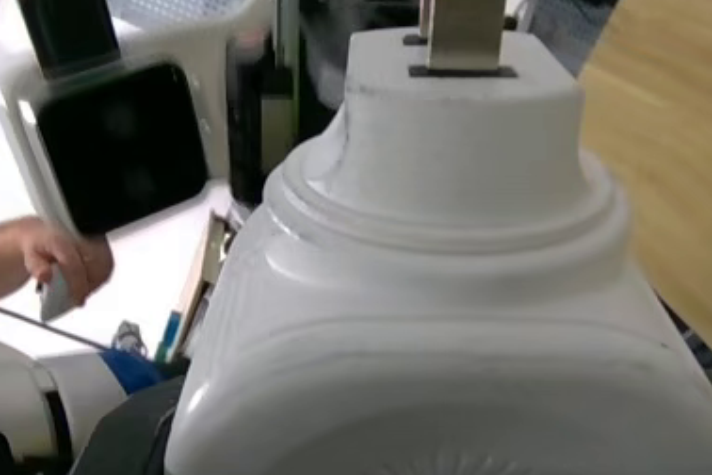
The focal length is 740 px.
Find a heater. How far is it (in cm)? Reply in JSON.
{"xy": [443, 443], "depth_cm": 6.7}
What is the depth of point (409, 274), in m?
0.066
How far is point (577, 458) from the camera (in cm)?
6.8
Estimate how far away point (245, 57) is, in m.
0.187
